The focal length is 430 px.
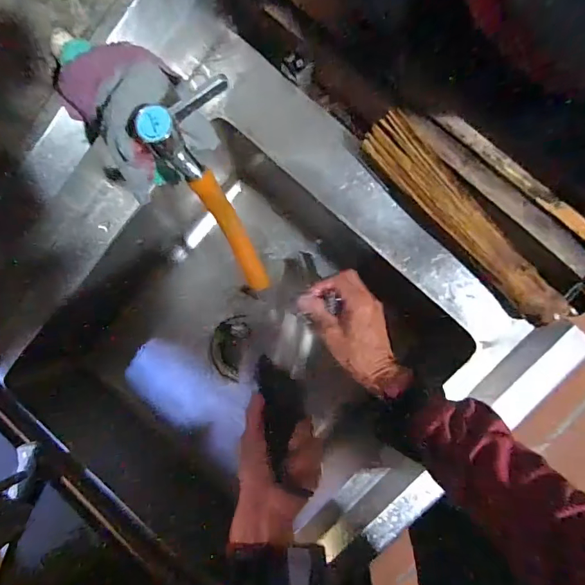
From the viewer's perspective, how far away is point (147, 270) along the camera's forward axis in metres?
0.699

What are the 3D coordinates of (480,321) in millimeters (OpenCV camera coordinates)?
(205, 37, 506)

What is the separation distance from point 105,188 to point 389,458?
467 millimetres

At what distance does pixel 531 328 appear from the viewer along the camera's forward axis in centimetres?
49.1

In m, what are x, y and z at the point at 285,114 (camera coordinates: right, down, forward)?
(-0.013, -0.197, 0.514)

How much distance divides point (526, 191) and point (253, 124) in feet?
0.978

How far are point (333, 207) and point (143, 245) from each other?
0.338m

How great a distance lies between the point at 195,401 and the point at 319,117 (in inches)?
19.12

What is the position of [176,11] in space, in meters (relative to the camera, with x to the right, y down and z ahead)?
(-0.119, -0.274, 0.447)

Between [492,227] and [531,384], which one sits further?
[531,384]

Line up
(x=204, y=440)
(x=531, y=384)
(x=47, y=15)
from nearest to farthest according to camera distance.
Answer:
1. (x=47, y=15)
2. (x=531, y=384)
3. (x=204, y=440)

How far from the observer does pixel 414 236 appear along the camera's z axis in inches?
19.93

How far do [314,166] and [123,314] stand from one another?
0.391m

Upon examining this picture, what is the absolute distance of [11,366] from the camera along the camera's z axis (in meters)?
0.520

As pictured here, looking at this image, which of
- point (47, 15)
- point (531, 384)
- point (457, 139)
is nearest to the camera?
point (47, 15)

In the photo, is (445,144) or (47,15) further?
(445,144)

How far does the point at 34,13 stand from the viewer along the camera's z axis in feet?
1.178

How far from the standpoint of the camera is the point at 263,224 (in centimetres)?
73.6

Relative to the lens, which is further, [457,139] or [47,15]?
[457,139]

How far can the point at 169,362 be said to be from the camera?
0.725 m

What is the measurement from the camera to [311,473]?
415 millimetres

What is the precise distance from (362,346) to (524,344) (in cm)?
18.5

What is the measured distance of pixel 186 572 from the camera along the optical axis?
1.660 feet
